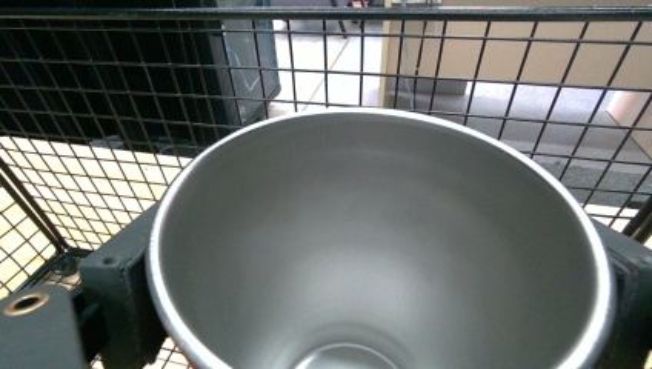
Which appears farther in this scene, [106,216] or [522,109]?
[522,109]

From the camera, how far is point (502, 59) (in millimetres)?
1229

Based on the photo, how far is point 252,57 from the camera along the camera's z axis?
1.57 meters

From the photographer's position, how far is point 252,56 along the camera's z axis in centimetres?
157.3

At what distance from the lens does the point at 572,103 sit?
1.78 meters

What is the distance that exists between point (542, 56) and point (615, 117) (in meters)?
0.72

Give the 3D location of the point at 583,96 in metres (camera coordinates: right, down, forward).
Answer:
(1.418, -0.484, 1.821)

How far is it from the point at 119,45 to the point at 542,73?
4.960 feet

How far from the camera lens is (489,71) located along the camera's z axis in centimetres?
126.7

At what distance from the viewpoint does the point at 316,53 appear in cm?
249.9

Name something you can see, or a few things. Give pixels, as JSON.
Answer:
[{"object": "metal cup", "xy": [377, 237]}]

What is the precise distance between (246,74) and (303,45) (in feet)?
4.07

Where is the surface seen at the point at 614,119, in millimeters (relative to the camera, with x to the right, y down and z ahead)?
(1384, -312, 1589)

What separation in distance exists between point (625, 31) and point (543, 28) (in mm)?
268

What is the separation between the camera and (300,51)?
2527 millimetres

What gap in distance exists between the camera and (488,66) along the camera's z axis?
1.26 m
